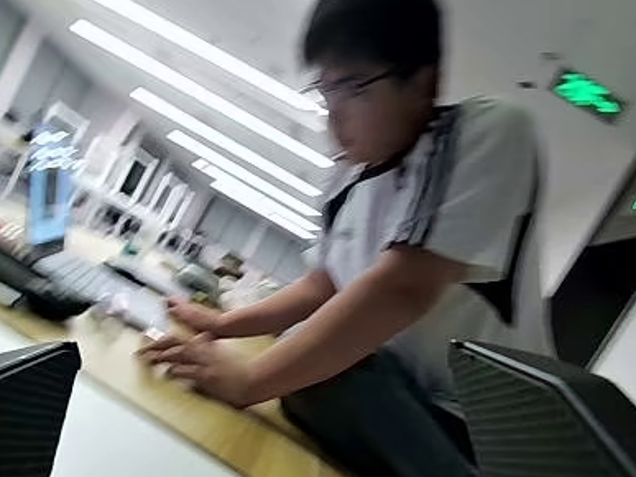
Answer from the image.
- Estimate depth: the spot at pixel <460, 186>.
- 31.0 in.
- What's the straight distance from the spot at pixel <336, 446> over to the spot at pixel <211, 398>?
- 8.1 in.
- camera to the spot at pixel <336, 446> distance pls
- 27.5 in.
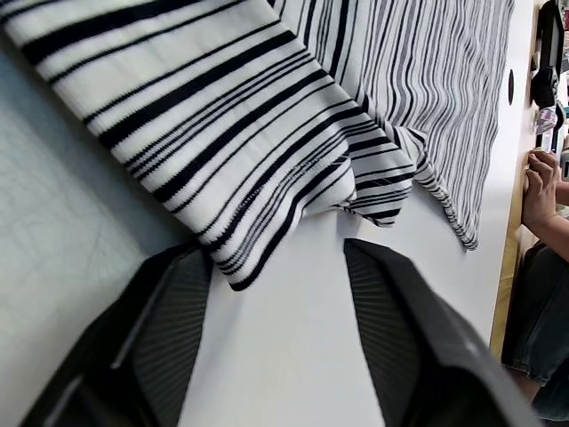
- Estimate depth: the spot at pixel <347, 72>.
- 4.8 in.
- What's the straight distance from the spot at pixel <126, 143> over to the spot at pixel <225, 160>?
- 1.0 in.
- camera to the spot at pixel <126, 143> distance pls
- 2.6 in.
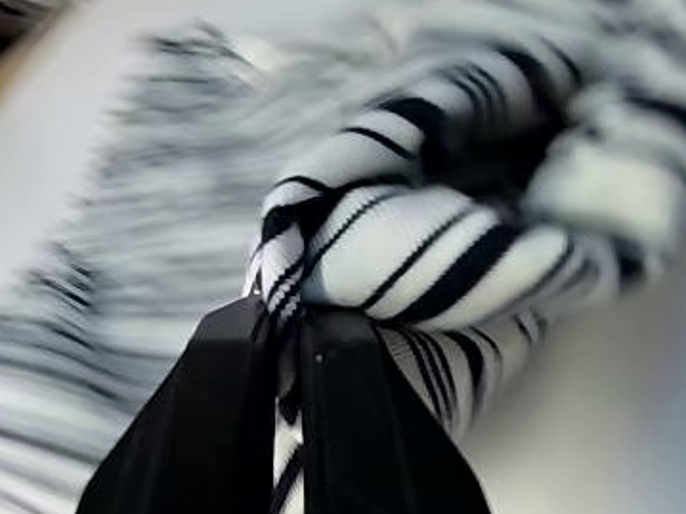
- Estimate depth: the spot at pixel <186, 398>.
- 2.6 in.
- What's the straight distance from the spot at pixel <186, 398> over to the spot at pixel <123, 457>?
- 0.4 in.
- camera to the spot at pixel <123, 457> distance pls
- 2.4 in.
